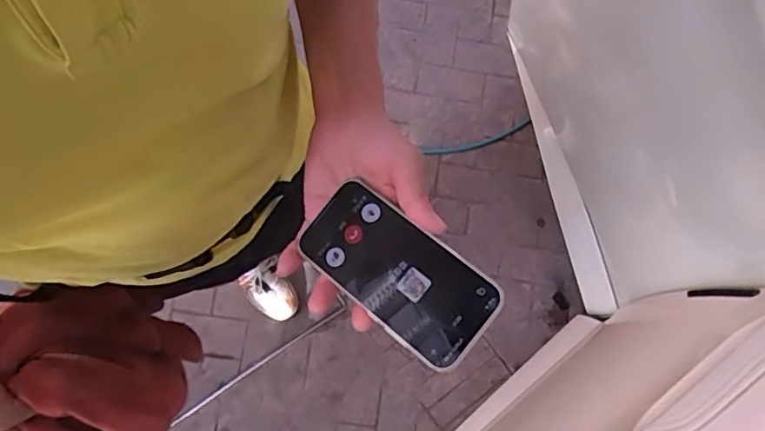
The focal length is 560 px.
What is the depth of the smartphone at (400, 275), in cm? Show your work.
Opposite edges: (320, 212), (479, 338)
Actual size parallel to the image plane ≈ 14.8 cm
Size in the image = √((479 − 320)² + (338 − 212)²) = 203 px
Depth = focal length × actual size ÷ size in the image = 560 × 14.8 ÷ 203 = 40.8 cm
